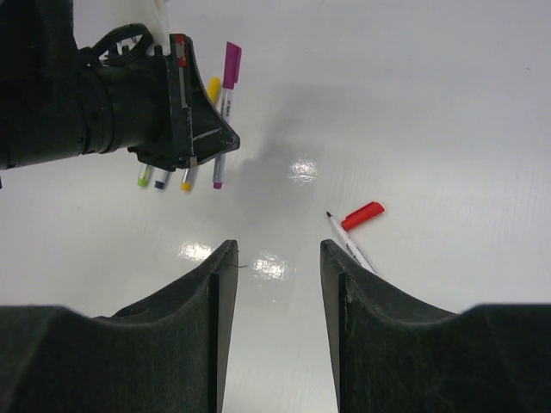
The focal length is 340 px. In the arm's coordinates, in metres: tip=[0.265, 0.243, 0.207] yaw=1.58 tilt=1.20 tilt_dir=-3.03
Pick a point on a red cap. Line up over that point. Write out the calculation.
Red cap: at (372, 210)
Spot straight below the gripper: (331, 282)
Offset right in the image ≈ 0.044 m
Offset up in the image ≈ 0.066 m
Image right, in the arm's axes = (cos(yaw), sin(yaw)) = (cos(1.58), sin(1.58)) = (-0.009, 1.000)
Image up, in the arm's axes = (-sin(yaw), cos(yaw)) = (-1.000, -0.009)
Move = offset right × image right + offset up × image up = 0.044 × (-0.009, 1.000) + 0.066 × (-1.000, -0.009) = (-0.066, 0.043) m
Target = tip + move = (0.265, 0.243) + (-0.066, 0.043) = (0.199, 0.286) m
Distance to move = √((-0.066)² + 0.043²) = 0.079 m
Already lined up (within 0.02 m)? 0.079 ≥ 0.02, so no
